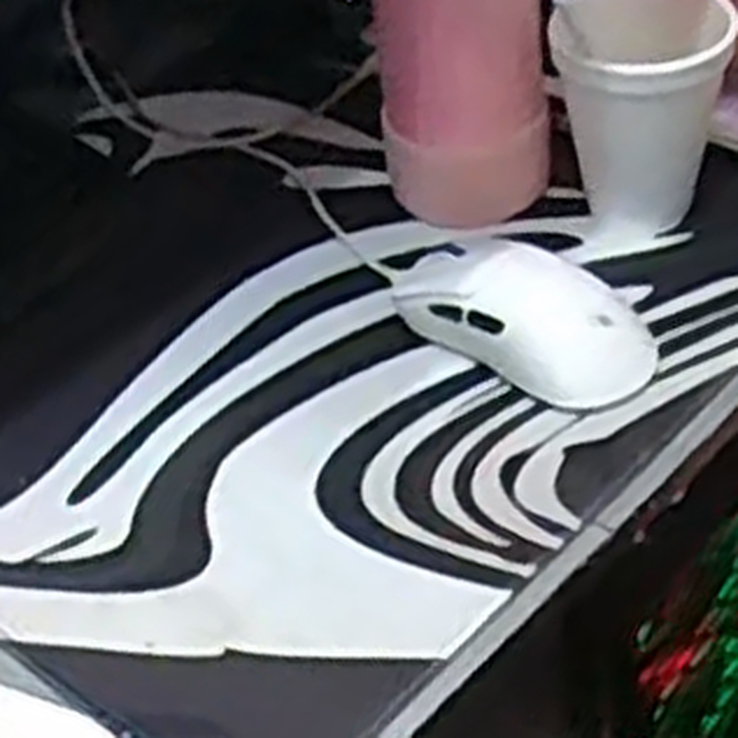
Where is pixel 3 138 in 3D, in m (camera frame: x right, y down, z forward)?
(-0.179, -0.112, 0.733)

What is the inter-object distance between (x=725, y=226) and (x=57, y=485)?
1.049 feet

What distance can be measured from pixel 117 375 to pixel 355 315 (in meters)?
0.112

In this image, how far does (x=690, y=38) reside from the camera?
0.652 m

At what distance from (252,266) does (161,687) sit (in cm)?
24.8

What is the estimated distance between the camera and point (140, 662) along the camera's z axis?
1.686 ft

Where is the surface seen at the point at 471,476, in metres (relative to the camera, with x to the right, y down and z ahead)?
(0.040, 0.042, 0.569)

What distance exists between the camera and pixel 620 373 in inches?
23.22

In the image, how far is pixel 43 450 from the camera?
623mm

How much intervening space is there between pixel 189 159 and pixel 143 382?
158 millimetres

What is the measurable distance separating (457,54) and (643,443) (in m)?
0.193

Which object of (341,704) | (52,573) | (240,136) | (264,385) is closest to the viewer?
(341,704)

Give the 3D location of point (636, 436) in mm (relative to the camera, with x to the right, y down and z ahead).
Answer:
(107, 27, 579)

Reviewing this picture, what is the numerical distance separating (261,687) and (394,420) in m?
0.141

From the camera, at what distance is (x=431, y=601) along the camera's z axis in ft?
1.703

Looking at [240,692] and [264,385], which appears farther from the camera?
[264,385]

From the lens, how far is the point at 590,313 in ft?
1.940

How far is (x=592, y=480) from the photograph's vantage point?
56.2cm

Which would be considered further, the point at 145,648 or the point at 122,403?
the point at 122,403

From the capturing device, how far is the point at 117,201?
0.730 m

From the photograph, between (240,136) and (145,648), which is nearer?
(145,648)

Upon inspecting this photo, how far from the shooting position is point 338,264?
67.5 cm

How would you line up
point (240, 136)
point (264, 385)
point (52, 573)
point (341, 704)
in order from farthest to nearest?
point (240, 136) → point (264, 385) → point (52, 573) → point (341, 704)
